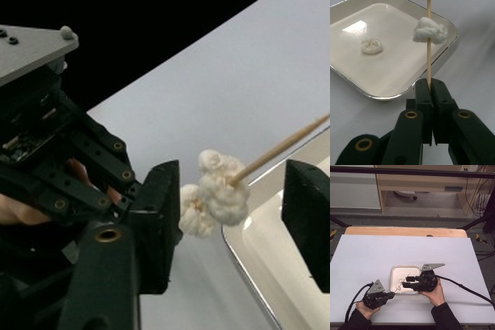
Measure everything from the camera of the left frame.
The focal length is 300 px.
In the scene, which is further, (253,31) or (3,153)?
(253,31)

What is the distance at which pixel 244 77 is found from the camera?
35.0 cm

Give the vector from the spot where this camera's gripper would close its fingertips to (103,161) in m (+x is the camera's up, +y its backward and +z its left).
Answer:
(0.009, -0.081, 0.061)

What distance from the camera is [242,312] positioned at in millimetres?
172

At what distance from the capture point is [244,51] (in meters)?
0.396

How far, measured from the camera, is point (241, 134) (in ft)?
0.928

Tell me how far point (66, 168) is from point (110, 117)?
0.874 feet

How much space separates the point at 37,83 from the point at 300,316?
0.184 m

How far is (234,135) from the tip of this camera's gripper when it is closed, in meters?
0.184

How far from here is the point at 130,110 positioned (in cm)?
44.3

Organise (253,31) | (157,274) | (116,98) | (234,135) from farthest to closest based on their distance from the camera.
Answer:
(116,98)
(253,31)
(234,135)
(157,274)

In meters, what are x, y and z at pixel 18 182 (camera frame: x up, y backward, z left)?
(-0.009, -0.171, 0.077)

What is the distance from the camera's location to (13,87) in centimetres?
15.3

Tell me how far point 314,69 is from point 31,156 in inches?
10.73

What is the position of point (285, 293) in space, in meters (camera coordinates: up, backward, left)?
(-0.074, -0.164, -0.069)

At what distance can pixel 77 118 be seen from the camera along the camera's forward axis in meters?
0.194

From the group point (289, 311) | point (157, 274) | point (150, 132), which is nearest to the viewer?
point (157, 274)

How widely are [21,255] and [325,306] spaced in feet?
0.709

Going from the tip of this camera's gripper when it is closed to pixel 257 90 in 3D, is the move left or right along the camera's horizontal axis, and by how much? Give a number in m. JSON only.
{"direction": "right", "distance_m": 0.077}

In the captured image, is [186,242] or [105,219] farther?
[186,242]

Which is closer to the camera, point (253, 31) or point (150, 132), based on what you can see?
point (150, 132)

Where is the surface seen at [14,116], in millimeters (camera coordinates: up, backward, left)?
(24, -160, 74)

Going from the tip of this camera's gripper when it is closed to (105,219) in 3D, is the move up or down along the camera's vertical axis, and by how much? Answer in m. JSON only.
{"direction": "down", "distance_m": 0.025}

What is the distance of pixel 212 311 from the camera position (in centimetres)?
18.3

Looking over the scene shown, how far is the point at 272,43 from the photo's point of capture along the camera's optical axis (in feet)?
1.221

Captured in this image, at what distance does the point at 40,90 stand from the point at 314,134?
0.199 m

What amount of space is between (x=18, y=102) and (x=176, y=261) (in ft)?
0.476
